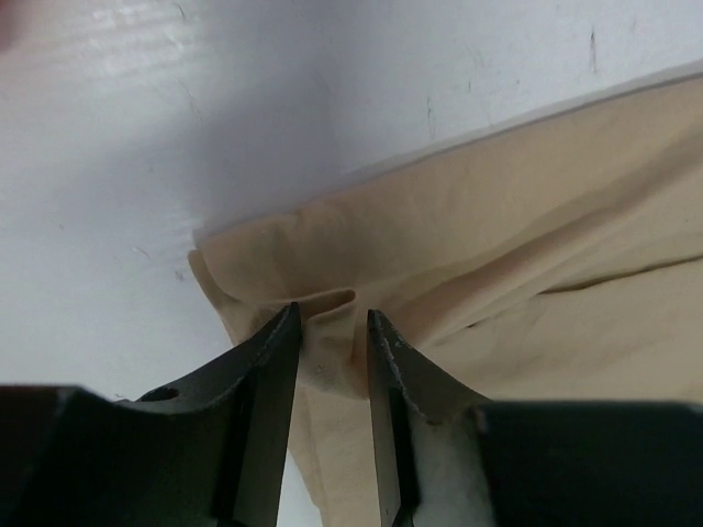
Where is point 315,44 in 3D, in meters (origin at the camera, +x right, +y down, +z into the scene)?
(-0.011, -0.070, 0.135)

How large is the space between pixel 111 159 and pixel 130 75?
0.091 ft

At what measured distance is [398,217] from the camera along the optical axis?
6.56 inches

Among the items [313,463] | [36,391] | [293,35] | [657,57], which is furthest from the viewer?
[313,463]

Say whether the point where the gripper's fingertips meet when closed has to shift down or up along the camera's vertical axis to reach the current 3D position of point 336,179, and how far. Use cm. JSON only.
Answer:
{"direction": "up", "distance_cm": 4.9}

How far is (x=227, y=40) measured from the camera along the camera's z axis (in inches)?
5.11

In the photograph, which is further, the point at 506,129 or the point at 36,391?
the point at 506,129

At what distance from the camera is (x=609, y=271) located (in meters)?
0.214

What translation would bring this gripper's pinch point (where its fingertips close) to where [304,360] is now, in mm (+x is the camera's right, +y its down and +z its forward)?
(-13, 22, 31)

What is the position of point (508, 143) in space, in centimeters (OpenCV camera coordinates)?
(6.0, -4.7, 16.2)

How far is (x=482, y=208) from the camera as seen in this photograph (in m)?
0.173

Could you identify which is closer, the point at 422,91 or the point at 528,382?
the point at 422,91

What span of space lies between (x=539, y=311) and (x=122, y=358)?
0.193 meters

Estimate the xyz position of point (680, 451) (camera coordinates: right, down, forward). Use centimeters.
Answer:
(2.4, 1.4, 3.1)

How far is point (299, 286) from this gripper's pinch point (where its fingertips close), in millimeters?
29

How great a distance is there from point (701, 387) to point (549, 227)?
19.2cm

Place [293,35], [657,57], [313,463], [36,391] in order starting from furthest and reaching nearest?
[313,463]
[657,57]
[293,35]
[36,391]

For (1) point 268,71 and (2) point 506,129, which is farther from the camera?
(2) point 506,129

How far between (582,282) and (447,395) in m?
0.171

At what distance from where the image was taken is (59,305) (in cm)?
15.9

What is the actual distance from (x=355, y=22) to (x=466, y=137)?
0.187ft

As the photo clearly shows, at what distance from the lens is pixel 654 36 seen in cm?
15.6

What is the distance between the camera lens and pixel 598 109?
0.533 ft

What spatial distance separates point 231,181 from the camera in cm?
15.0

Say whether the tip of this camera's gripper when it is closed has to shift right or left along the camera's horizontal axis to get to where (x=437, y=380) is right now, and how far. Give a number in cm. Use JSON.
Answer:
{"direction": "right", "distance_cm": 2.3}

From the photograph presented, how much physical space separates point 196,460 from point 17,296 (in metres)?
0.145

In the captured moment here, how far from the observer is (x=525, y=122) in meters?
0.162
